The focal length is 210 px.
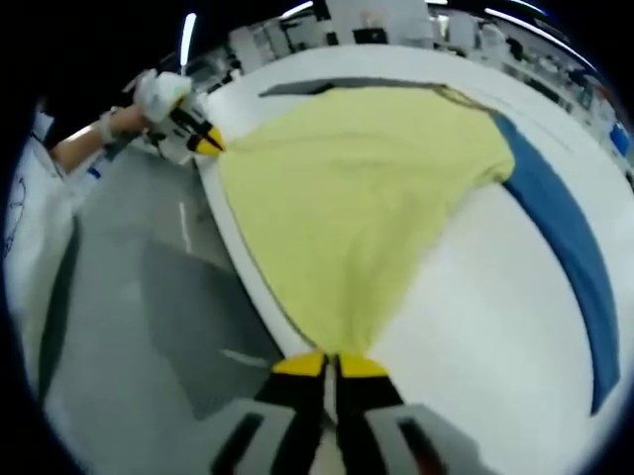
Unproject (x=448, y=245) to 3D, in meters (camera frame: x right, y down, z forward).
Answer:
(0.092, -0.007, 0.137)

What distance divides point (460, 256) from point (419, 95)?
1.016ft

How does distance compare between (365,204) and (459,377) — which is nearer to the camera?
(459,377)

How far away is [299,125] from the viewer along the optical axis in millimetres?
267

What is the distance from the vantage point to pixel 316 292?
0.147 m

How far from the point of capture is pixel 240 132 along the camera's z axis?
32.6 centimetres

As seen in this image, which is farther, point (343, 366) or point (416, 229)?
point (416, 229)

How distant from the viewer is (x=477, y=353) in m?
0.099

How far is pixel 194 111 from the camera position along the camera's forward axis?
228 millimetres

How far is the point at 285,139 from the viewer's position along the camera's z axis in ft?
0.837

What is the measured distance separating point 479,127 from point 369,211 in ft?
0.766

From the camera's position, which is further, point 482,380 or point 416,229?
point 416,229

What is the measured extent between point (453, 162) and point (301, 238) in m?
0.171

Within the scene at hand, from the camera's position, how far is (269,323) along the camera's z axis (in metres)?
0.144

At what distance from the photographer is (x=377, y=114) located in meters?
0.237

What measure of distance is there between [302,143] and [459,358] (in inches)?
10.81

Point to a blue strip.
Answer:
(565, 257)

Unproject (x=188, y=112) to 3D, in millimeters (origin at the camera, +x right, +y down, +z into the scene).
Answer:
(-224, -234, 220)
